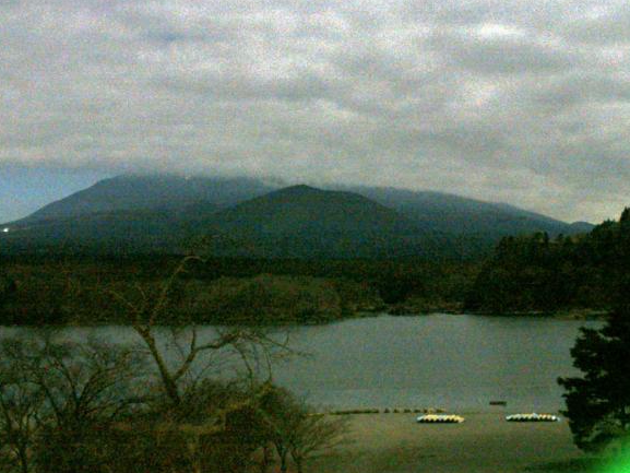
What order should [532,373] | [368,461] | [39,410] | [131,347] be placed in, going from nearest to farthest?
[131,347] → [39,410] → [368,461] → [532,373]

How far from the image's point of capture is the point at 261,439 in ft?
22.9

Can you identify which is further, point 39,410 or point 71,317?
point 71,317

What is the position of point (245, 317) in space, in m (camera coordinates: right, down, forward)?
(-1.13, 1.31, 12.86)

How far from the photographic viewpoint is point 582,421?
14818 millimetres

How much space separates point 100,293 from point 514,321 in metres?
59.9

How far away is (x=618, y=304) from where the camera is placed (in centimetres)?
1517

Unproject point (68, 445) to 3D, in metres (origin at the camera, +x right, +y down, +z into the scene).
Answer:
(-1.31, 1.11, 4.23)

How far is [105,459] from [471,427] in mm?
21776

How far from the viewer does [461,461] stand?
60.2 feet

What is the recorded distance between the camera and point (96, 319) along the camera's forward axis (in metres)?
10.3

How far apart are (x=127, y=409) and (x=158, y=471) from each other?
0.59 meters

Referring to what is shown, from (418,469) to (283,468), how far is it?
6025mm

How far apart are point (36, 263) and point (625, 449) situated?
1087 inches

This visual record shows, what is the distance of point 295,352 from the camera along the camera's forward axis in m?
3.78

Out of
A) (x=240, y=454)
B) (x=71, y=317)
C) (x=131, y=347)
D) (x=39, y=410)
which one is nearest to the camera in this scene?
(x=131, y=347)

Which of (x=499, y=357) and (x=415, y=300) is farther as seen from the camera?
(x=415, y=300)

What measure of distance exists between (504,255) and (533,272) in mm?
5406

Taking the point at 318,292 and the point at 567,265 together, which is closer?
the point at 318,292

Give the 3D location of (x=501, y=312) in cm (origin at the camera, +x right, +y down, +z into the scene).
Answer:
(1590, 651, 6730)

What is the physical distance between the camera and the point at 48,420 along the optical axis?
637 cm

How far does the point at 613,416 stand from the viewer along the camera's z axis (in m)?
15.1

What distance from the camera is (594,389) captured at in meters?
14.7
